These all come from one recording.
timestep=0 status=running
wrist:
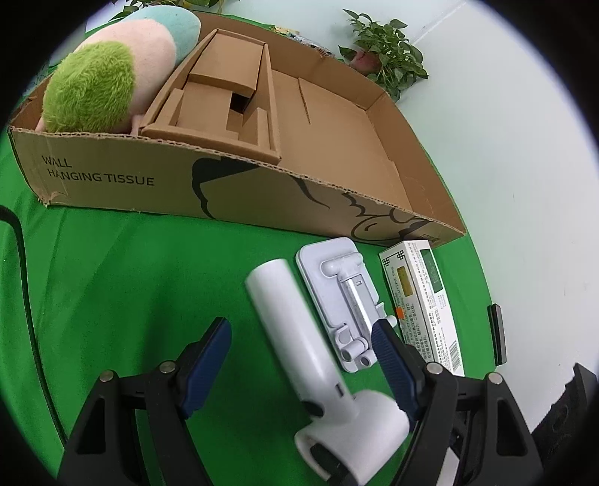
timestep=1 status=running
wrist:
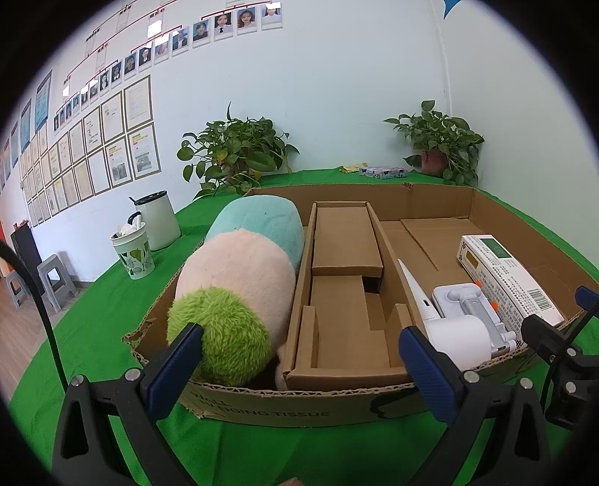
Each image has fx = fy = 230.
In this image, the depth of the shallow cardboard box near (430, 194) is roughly thirty-nine centimetres.
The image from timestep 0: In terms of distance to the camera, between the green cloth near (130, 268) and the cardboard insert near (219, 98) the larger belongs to the cardboard insert.
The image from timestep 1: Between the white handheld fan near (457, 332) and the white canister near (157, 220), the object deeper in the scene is the white canister.
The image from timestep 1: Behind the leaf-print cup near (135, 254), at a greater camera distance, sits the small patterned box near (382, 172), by fifty-two centimetres.
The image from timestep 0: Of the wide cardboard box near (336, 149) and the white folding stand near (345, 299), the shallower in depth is the white folding stand.
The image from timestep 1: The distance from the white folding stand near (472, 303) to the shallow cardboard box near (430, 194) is twenty-eight centimetres.
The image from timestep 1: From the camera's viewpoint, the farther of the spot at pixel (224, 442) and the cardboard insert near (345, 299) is the cardboard insert near (345, 299).
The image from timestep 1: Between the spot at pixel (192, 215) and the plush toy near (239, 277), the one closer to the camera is the plush toy near (239, 277).
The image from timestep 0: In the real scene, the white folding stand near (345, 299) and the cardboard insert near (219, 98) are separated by twenty-one centimetres, point to point.
